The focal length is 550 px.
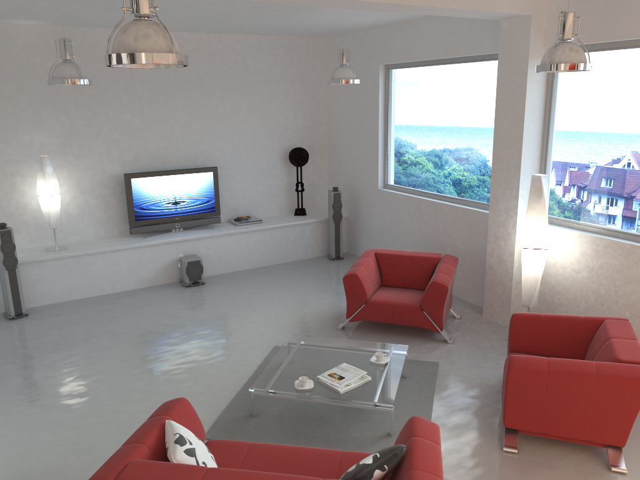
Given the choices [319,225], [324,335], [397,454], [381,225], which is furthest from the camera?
[319,225]

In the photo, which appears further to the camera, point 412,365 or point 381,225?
point 381,225

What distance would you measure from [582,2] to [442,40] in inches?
74.8

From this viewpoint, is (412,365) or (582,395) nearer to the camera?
(582,395)

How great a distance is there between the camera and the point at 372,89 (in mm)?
8197

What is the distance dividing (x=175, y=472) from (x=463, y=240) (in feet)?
16.5

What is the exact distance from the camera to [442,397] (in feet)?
15.8

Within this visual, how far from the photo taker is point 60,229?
7.68m

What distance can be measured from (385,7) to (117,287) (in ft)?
16.9

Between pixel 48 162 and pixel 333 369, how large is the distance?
4830 millimetres

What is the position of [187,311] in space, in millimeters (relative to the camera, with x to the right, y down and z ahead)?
(-1655, 892, 6905)

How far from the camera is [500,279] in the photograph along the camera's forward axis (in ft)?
20.6

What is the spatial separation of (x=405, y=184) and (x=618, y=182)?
3.22 m

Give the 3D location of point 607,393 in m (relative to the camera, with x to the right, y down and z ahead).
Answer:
(1.97, 1.05, 3.80)

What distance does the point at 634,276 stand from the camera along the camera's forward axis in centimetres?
512

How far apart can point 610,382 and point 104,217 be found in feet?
21.9

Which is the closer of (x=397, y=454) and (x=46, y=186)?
(x=397, y=454)

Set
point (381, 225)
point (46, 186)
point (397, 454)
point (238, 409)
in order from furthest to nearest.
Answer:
point (381, 225)
point (46, 186)
point (238, 409)
point (397, 454)

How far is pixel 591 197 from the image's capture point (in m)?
5.52

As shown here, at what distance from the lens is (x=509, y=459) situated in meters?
4.00

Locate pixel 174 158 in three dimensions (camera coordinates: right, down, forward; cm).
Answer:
(-217, -122, 826)

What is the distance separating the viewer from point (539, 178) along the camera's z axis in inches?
213

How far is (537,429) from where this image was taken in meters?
4.06
